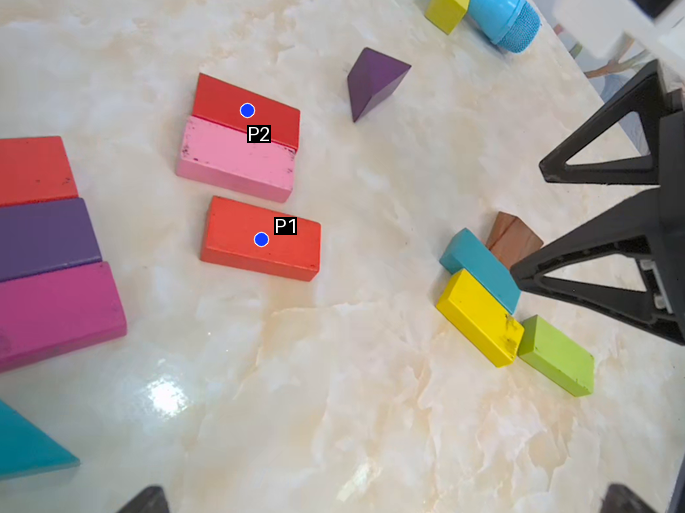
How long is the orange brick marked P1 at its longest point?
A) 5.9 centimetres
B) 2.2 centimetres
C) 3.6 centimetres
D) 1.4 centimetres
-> A)
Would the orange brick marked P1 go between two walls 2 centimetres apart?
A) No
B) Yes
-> A)
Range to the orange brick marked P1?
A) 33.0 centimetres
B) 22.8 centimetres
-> B)
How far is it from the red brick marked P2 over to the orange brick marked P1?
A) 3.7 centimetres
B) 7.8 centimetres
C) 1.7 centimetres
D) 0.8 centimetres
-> B)
